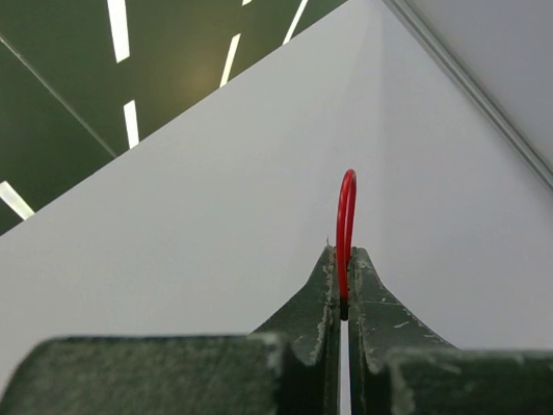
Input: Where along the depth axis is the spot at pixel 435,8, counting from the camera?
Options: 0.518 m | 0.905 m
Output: 0.905 m
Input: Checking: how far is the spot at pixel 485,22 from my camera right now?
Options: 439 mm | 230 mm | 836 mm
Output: 836 mm
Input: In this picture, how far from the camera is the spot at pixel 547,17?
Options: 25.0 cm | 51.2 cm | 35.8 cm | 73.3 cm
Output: 73.3 cm
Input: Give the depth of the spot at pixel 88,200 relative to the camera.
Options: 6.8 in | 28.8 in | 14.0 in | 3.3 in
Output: 28.8 in
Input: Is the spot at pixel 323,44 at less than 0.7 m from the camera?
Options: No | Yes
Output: No
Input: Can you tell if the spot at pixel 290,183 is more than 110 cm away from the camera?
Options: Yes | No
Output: No
